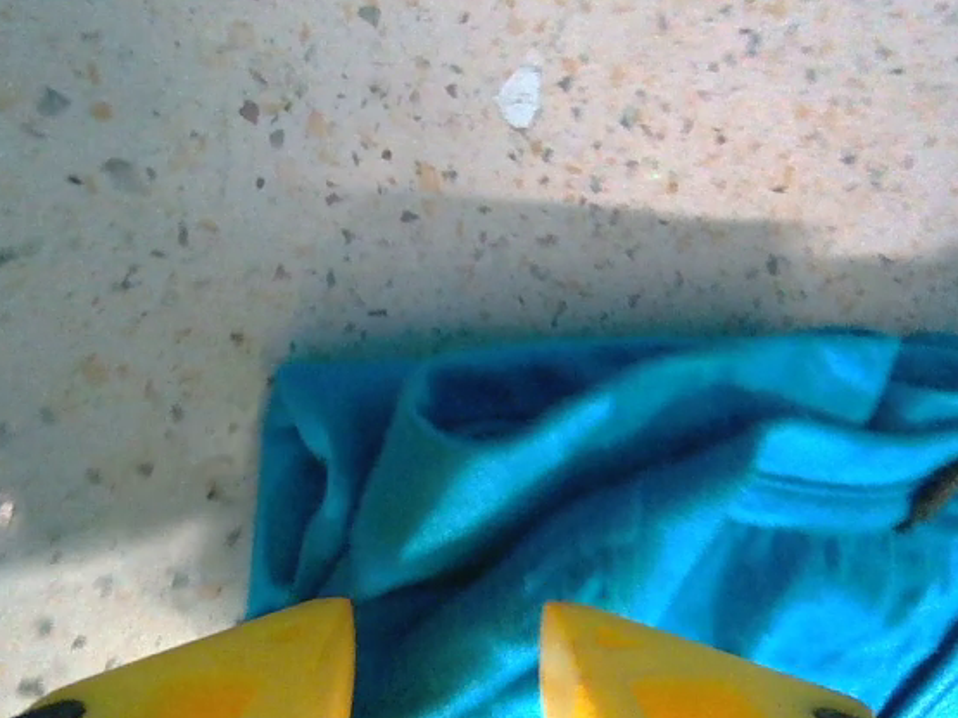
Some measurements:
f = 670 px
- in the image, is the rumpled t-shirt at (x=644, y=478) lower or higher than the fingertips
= higher
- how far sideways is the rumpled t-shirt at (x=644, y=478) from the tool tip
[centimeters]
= right by 3.1
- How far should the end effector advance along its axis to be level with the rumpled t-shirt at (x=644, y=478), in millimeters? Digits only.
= 20
